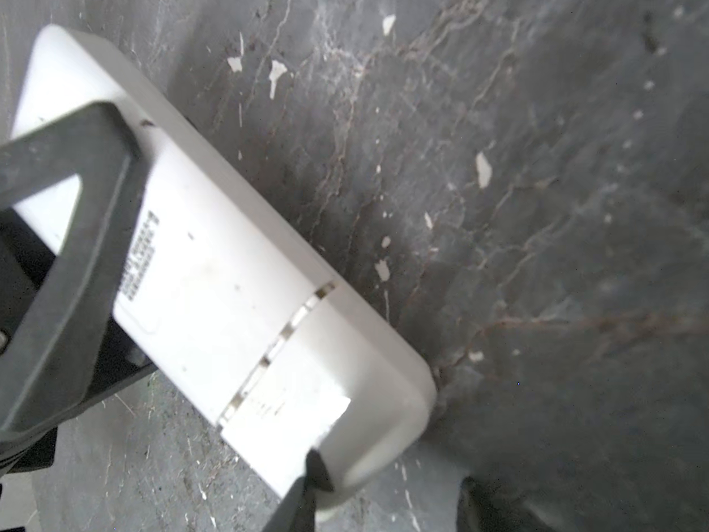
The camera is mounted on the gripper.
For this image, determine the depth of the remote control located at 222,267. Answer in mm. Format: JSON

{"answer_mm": 90}

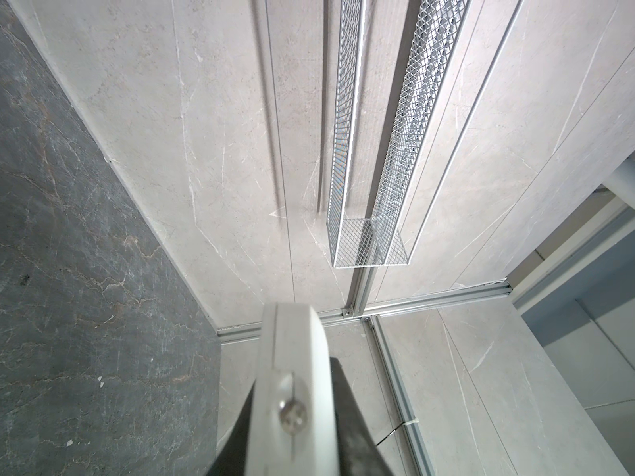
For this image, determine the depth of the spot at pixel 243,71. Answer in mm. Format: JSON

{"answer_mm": 310}

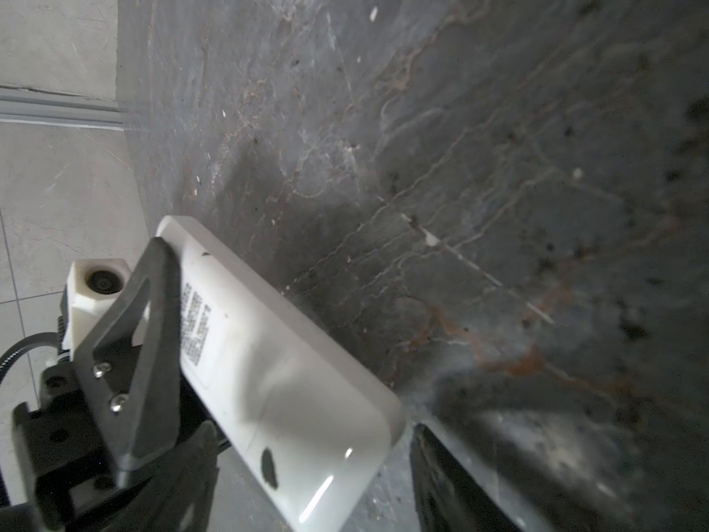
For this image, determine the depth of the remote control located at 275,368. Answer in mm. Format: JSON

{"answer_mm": 93}

